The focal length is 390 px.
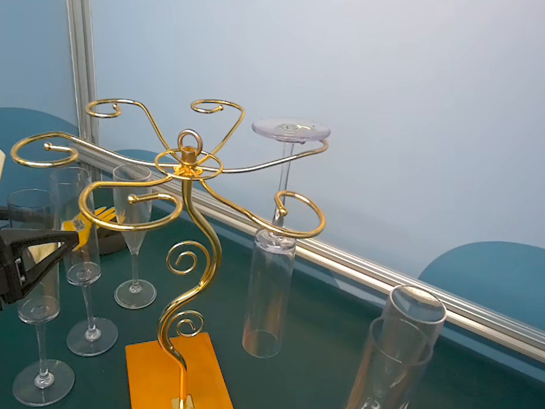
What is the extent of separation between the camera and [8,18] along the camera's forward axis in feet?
2.336

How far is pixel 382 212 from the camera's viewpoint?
2.229ft

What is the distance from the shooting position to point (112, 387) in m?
0.485

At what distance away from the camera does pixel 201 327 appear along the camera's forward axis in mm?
577

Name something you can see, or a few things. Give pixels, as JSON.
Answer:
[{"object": "hanging wine glass", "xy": [270, 298]}, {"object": "held wine glass", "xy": [38, 298]}]

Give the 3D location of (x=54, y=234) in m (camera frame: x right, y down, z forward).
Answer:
(-0.222, 0.028, 0.376)

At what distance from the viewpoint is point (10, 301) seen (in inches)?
13.46

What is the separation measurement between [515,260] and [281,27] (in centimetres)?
48.7

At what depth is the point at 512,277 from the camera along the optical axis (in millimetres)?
622

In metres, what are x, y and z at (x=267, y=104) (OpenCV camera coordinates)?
(-0.013, -0.164, 0.710)

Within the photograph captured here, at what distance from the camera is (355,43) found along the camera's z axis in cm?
61.4

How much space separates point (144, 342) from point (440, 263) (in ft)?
1.583

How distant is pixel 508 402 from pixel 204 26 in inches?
29.07

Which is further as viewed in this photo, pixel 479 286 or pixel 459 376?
pixel 479 286

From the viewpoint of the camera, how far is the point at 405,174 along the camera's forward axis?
2.113ft

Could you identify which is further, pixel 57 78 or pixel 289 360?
pixel 57 78

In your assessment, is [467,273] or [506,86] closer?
[506,86]

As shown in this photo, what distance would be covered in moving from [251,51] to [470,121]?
357 millimetres
